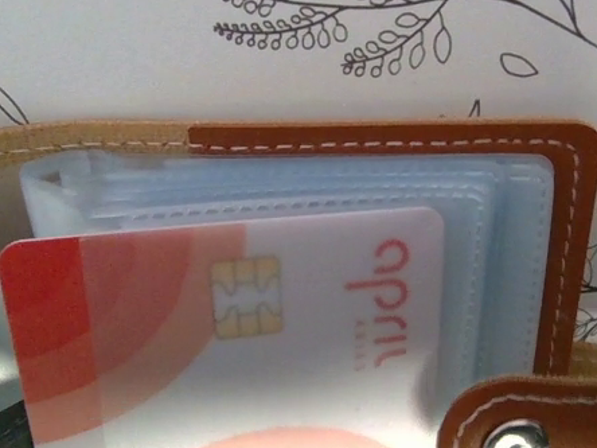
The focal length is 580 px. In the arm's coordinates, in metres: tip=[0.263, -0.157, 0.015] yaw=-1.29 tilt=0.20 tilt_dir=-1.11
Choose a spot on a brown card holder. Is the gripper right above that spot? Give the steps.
Brown card holder: pixel (585, 396)
Where the gripper would land: (387, 402)
Gap right in the picture ≈ 0.027 m
Gap up in the picture ≈ 0.009 m
Picture right, in the arm's axes = (cos(yaw), sin(yaw)) = (cos(-1.29), sin(-1.29)) = (0.277, -0.961)
Picture up, in the arm's axes = (-sin(yaw), cos(yaw)) = (0.961, 0.277)
Move = gap right * picture right + gap up * picture up = 0.027 * (0.277, -0.961) + 0.009 * (0.961, 0.277) = (0.016, -0.023) m
Target = tip + move = (0.263, -0.157) + (0.016, -0.023) = (0.279, -0.180) m
Distance to move = sqrt(0.016^2 + (-0.023)^2) = 0.028 m
Lined up (within 0.02 m)? 0.028 >= 0.02, so no
